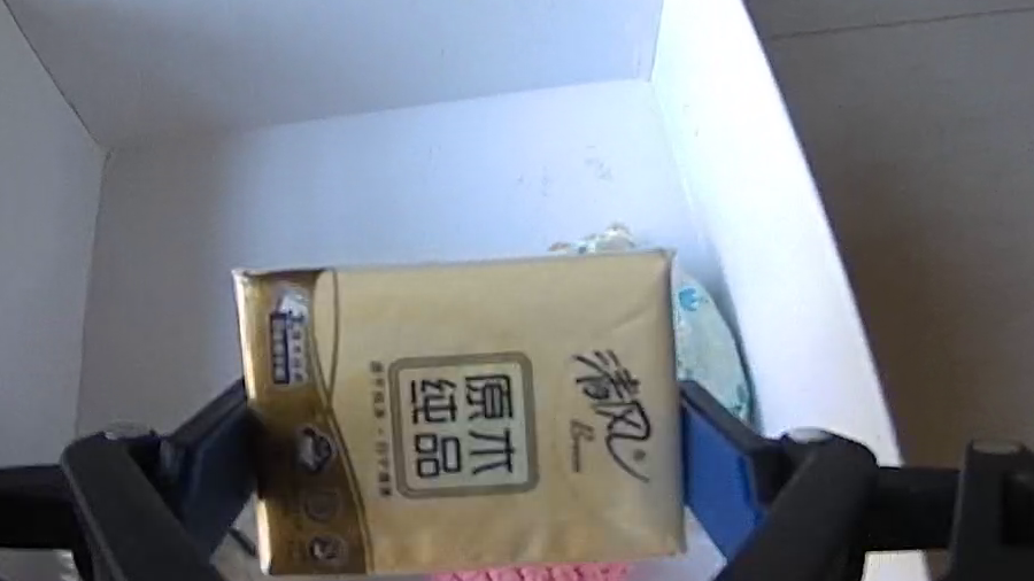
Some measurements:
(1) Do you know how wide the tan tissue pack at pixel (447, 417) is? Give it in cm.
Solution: 6.1cm
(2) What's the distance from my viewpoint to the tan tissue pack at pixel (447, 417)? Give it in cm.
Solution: 11.8cm
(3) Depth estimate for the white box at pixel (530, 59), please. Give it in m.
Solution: 0.355m
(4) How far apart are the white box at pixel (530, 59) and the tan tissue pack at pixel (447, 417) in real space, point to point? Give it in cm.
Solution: 25.3cm
